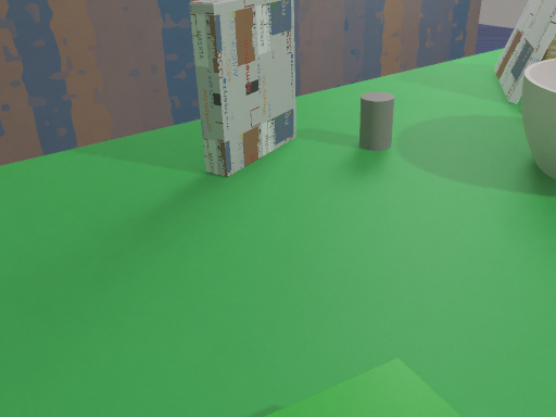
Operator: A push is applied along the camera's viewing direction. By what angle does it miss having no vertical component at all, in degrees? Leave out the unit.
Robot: 27
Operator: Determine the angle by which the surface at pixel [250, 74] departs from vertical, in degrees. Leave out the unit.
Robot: 0
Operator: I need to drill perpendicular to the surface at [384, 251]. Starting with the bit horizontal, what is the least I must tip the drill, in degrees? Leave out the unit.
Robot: 90
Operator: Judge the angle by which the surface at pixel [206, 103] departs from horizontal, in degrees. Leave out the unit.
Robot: 90
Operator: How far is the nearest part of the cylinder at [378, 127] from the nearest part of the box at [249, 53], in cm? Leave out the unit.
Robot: 3.9
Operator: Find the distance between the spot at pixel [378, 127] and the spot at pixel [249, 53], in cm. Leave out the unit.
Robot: 8.5
